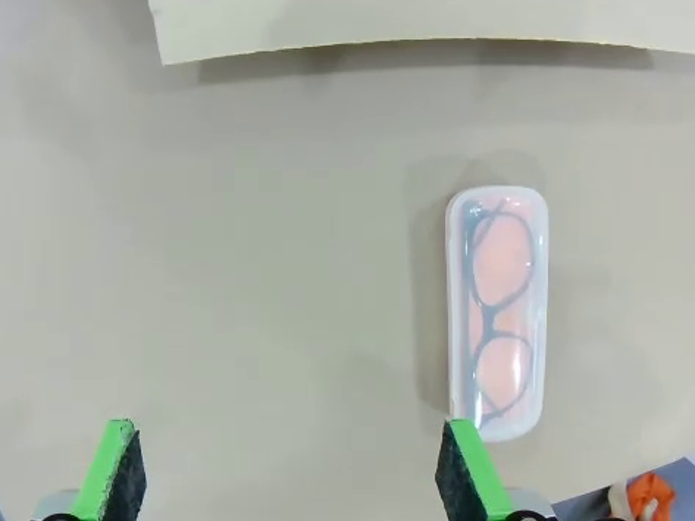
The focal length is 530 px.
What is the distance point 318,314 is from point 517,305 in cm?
12.6

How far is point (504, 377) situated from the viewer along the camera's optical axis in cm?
33.3

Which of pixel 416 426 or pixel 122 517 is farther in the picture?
pixel 416 426

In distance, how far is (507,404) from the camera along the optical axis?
33.5 cm

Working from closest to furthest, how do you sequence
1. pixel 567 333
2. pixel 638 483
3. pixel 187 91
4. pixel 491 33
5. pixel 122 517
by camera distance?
pixel 122 517, pixel 491 33, pixel 187 91, pixel 567 333, pixel 638 483

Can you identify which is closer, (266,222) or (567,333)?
(266,222)

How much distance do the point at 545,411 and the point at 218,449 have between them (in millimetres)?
233

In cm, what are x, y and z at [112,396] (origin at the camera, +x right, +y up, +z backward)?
(-15.4, -8.8, -31.7)

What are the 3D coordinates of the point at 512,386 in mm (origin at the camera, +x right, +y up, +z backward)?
(109, -82, -334)

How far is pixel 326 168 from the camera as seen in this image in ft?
1.000

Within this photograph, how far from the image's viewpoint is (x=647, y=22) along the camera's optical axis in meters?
0.264

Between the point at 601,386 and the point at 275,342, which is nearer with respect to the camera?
the point at 275,342

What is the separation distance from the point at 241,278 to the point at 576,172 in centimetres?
22.4

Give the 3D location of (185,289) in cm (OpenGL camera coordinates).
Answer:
(-9.7, -1.7, -30.9)

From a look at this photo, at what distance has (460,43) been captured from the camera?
0.979ft

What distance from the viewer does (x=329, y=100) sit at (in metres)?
0.297

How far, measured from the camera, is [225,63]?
0.938ft

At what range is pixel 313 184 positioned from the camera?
30.6 cm

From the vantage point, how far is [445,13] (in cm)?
25.2

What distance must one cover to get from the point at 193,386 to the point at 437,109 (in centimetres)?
22.8

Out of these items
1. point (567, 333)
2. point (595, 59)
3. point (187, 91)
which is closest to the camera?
point (187, 91)

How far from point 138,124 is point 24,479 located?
27.2 cm

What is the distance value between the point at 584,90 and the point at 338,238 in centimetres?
18.8
